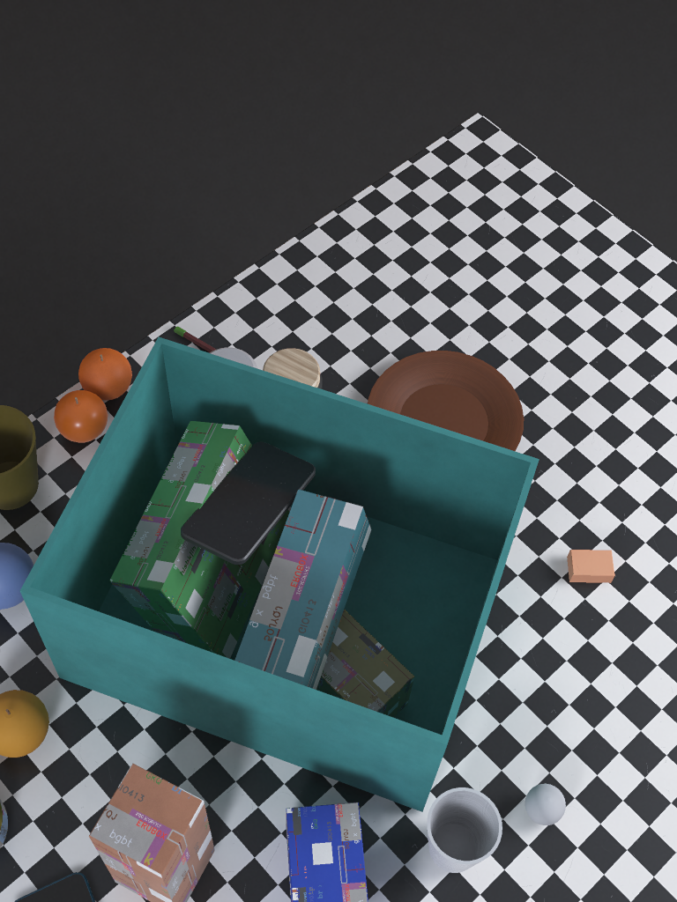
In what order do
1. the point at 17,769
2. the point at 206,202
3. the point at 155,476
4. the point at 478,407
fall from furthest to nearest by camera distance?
the point at 206,202 > the point at 478,407 > the point at 155,476 > the point at 17,769

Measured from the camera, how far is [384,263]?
1.581m

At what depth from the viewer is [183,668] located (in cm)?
111.1

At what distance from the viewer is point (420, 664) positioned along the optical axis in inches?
51.18

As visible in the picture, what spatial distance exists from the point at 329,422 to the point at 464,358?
0.302 meters

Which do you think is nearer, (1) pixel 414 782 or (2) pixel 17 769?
(1) pixel 414 782

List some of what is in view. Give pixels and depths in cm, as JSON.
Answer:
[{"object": "cup", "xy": [463, 829], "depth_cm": 121.2}, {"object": "box", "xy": [153, 838], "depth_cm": 102.0}]

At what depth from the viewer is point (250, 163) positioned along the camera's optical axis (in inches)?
101.12

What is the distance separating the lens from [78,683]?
1275 mm

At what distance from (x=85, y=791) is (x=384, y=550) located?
0.407 metres

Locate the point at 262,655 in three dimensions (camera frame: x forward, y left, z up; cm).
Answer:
(115.0, 7.2, -19.2)

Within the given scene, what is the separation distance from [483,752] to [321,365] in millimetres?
508

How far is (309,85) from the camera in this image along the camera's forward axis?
8.833ft

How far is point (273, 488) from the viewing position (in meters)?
1.223

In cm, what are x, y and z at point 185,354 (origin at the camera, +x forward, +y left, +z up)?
(123.7, 15.4, 9.7)

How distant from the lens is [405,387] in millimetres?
1474

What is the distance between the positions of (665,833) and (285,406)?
1.879 ft

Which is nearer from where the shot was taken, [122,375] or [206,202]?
[122,375]
